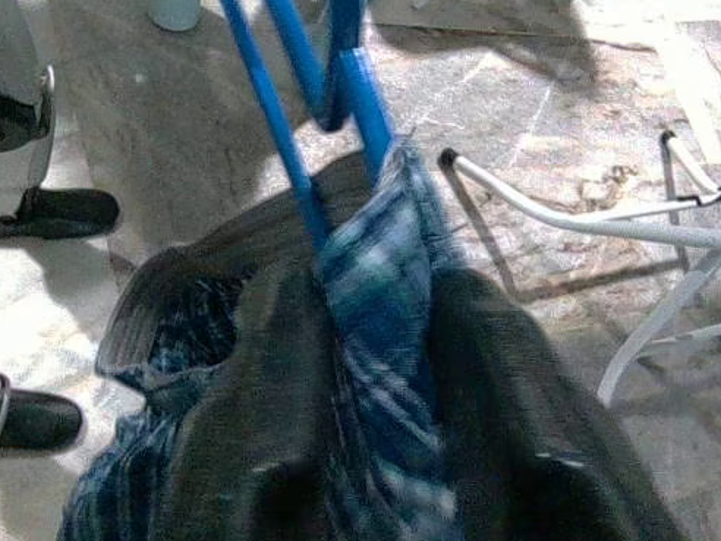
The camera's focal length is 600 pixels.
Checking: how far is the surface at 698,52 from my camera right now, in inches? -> 54 in.
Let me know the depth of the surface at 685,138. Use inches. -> 50 in.
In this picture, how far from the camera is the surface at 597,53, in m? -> 1.25 m.
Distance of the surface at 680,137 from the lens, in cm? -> 126 cm.
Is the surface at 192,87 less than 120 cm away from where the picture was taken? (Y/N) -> Y.
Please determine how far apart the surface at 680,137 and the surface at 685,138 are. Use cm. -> 1 cm.
